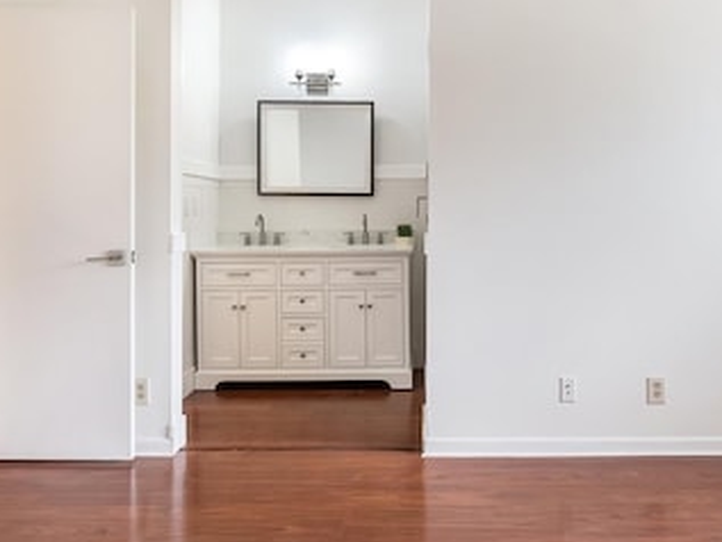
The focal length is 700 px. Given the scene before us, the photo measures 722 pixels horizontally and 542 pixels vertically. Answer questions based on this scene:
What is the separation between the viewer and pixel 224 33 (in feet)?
17.4

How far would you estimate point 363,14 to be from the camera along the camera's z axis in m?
5.21

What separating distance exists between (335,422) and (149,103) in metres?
2.02

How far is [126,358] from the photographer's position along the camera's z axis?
11.4 ft

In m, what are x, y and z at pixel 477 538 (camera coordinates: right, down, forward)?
(0.44, 0.98, 2.62)

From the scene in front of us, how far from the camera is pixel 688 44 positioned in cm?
323

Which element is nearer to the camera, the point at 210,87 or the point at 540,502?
the point at 540,502

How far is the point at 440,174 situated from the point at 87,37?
1.79 m

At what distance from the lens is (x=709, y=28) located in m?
3.22

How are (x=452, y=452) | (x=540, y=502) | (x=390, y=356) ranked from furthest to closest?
(x=390, y=356) > (x=452, y=452) > (x=540, y=502)

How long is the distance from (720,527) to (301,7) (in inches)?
171

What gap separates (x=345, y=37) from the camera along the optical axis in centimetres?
523

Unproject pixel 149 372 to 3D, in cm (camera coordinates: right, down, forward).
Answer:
(-104, 49, 364)

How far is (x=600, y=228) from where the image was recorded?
3327mm

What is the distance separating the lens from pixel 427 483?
316cm

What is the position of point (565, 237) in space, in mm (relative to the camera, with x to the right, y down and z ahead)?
(1008, -165, 3342)

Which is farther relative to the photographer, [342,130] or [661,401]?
[342,130]

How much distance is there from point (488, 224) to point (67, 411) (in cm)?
222

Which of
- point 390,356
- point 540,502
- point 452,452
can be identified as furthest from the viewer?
point 390,356

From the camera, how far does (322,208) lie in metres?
5.33

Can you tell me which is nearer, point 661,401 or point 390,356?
point 661,401

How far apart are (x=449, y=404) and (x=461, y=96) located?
1.51 metres

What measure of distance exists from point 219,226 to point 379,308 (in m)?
1.44
